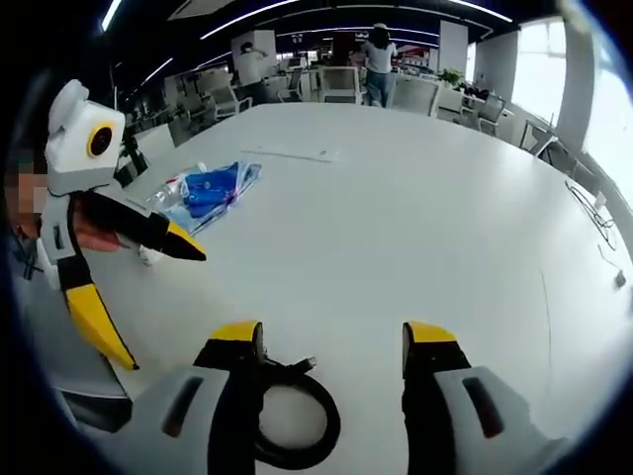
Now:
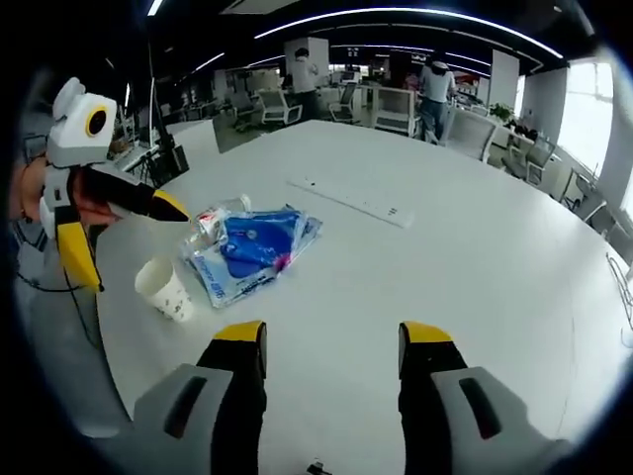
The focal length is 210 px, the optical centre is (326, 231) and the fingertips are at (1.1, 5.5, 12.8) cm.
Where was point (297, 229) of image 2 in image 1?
[240, 170]
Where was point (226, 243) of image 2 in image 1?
[187, 195]
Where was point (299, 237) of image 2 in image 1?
[242, 177]
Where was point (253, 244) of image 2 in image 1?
[209, 191]
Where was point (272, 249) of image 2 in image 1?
[221, 188]
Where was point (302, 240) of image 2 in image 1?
[246, 181]
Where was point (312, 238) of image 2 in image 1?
[254, 180]
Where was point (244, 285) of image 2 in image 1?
[202, 219]
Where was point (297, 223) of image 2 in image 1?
[239, 166]
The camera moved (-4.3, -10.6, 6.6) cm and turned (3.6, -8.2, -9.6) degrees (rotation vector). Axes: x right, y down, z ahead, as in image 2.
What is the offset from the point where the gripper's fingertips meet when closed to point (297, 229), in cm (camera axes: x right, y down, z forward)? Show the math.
Same point in image 1: (240, 170)
Lens distortion: too large to triangulate
Depth by eye ≈ 30.9 cm
Right of the camera = (x - centre x) × depth / focal length = (297 - 326) × 30.9 / 210 = -4.3 cm
Down from the camera = (y - centre y) × depth / focal length = (229 - 231) × 30.9 / 210 = -0.3 cm
Offset = (right, down, depth) - fingertips = (-4.3, -0.3, 30.9) - (1.1, 5.5, 12.8) = (-5.4, -5.8, 18.1) cm
Would the fingertips close on that exact spot? no
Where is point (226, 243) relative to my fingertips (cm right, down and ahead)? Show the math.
Same point in image 1: (187, 195)
Lens distortion: too large to triangulate
Depth by eye ≈ 30.7 cm
Right of the camera ≈ -16.2 cm
Down from the camera ≈ 2.0 cm
Offset = (right, down, depth) - fingertips = (-16.2, 2.0, 30.7) - (1.1, 5.5, 12.8) = (-17.3, -3.5, 17.9) cm
Would the fingertips close on that exact spot? no
